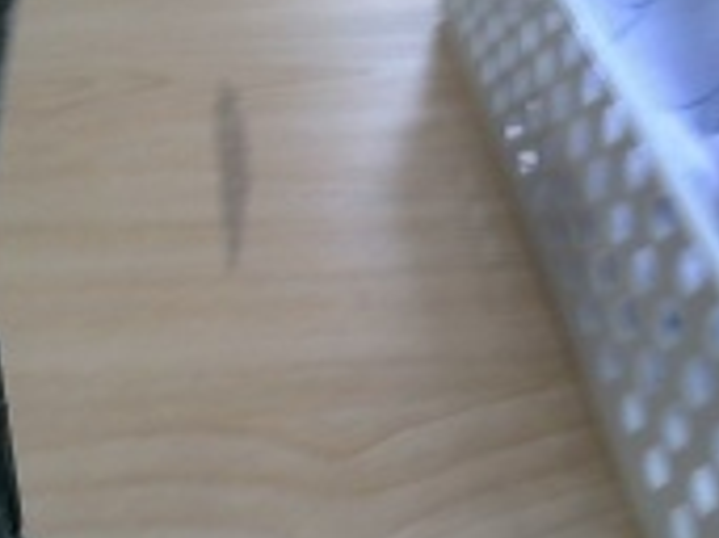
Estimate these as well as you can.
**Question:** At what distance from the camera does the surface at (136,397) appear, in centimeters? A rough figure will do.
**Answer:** 23 cm

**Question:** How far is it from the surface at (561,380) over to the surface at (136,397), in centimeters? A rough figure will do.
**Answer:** 11 cm

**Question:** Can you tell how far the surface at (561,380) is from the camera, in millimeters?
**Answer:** 238 mm

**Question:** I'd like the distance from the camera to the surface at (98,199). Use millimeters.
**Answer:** 277 mm

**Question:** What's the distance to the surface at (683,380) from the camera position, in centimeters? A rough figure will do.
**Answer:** 18 cm

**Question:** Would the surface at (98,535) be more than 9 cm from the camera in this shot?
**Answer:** Yes

